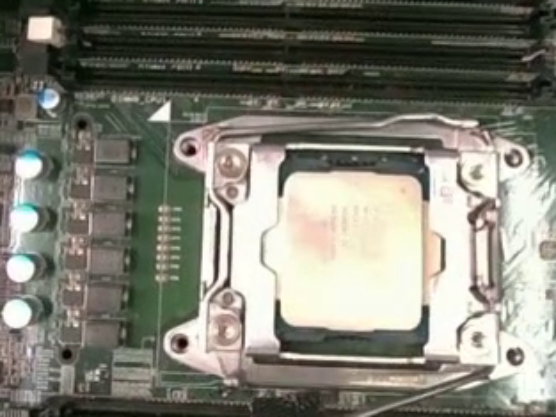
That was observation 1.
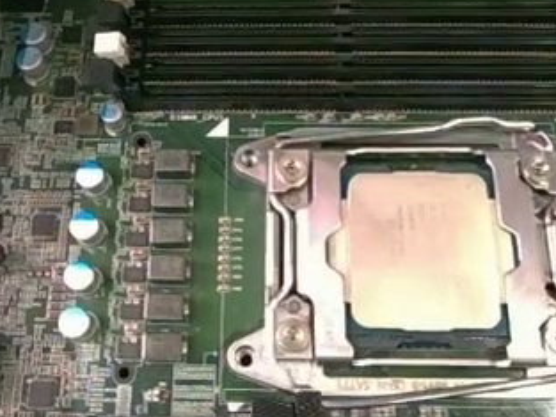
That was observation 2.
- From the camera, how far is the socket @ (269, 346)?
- 0.188 metres
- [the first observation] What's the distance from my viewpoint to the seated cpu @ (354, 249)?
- 0.196 metres
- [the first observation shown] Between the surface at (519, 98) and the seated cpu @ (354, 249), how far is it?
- 0.065 metres
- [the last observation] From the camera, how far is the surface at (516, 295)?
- 0.188 metres
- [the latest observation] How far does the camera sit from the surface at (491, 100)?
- 0.209 metres
